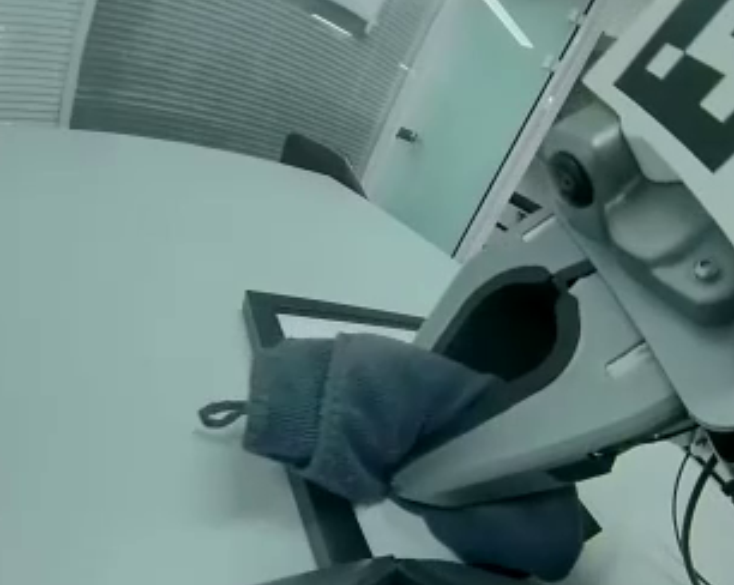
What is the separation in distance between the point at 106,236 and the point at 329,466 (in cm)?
24.1

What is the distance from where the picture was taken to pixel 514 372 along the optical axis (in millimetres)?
139

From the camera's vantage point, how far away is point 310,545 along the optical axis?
100mm

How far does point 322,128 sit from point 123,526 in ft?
4.95

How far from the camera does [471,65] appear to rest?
213.9cm

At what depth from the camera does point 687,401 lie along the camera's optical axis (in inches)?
2.42

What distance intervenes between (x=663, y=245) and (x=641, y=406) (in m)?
0.04

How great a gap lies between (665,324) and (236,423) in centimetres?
14.9

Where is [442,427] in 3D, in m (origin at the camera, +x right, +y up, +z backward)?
(0.025, -0.044, -0.112)

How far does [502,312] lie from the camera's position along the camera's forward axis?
0.437ft

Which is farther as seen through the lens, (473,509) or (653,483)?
(653,483)

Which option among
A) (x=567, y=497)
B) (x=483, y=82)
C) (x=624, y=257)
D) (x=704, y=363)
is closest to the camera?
(x=704, y=363)

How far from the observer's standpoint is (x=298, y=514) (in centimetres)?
10.9

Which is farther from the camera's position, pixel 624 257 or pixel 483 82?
pixel 483 82

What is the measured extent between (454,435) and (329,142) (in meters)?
1.52

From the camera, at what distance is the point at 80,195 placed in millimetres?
285

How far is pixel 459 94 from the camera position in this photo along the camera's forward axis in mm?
2251

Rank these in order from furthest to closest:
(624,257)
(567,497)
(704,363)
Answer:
(567,497) → (624,257) → (704,363)

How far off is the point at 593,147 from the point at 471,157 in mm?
2481

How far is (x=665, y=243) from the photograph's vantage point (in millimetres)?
75

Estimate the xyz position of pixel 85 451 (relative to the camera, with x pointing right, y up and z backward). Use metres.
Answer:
(-0.098, -0.048, -0.099)

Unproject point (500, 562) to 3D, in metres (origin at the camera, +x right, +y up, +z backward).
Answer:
(0.049, -0.096, -0.102)

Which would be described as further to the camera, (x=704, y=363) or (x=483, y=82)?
(x=483, y=82)
